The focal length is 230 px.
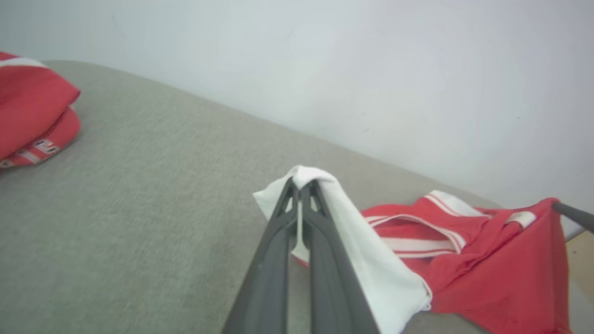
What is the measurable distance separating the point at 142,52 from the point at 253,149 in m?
0.373

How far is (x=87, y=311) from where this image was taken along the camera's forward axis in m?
0.126

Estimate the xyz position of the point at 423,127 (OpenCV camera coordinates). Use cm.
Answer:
(34.4, -13.7, 60.1)

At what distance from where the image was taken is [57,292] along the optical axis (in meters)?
0.125

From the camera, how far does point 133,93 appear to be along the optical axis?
11.75 inches

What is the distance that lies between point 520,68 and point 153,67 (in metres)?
0.855

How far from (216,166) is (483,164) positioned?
2.665 ft

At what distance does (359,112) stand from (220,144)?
402mm

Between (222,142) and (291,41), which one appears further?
(291,41)

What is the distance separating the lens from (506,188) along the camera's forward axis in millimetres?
758

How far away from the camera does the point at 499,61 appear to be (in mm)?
503

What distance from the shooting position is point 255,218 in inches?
8.51

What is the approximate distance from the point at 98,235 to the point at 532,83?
88.7 centimetres

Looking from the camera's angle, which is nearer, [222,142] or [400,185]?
[222,142]

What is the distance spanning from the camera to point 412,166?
677mm

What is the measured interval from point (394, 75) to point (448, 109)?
188 mm

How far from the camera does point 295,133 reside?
1.283 ft

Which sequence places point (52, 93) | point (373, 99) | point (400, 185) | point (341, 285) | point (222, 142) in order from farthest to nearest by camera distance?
point (373, 99), point (400, 185), point (222, 142), point (52, 93), point (341, 285)

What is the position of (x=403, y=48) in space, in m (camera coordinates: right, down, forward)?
(0.231, -0.281, 0.478)

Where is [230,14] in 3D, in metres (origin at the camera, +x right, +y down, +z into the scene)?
(-0.128, -0.316, 0.421)

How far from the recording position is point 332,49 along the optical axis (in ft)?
1.551

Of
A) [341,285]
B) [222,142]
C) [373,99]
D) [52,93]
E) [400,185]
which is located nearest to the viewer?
[341,285]

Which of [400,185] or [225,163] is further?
[400,185]
